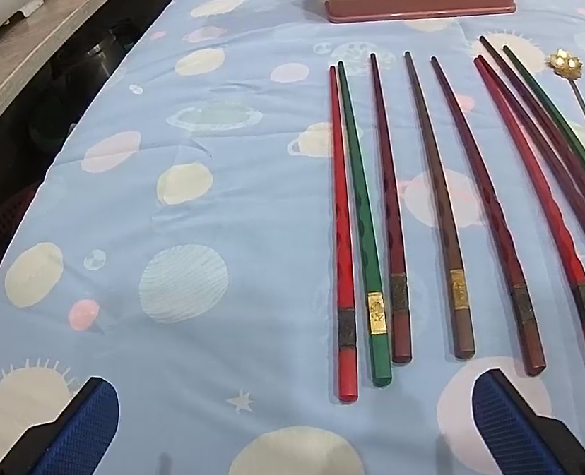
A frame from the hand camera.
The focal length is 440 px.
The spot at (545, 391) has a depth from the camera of 143mm.
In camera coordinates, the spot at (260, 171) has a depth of 247mm.
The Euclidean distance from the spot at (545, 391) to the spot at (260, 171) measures 186mm.
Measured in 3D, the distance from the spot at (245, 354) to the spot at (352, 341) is 45mm.
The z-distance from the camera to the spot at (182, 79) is 335mm.
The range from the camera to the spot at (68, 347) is 194mm.
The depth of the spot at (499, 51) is 292mm.
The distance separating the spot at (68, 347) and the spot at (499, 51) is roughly 356mm.
